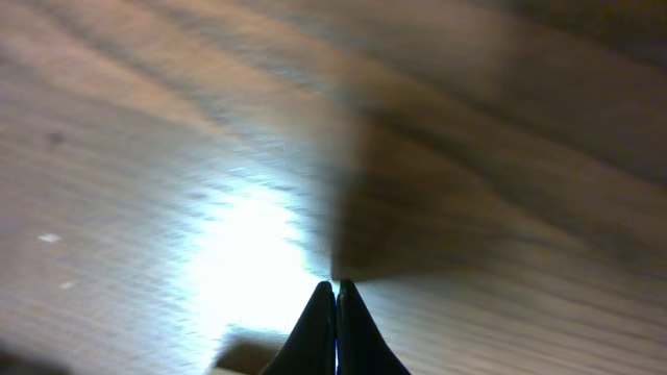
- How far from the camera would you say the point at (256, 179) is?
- 0.102 m
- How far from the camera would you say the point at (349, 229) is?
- 0.102 m
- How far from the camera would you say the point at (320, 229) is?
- 0.103 m
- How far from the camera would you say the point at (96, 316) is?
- 0.122 m
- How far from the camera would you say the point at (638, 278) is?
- 0.093 m
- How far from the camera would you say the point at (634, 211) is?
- 0.090 m
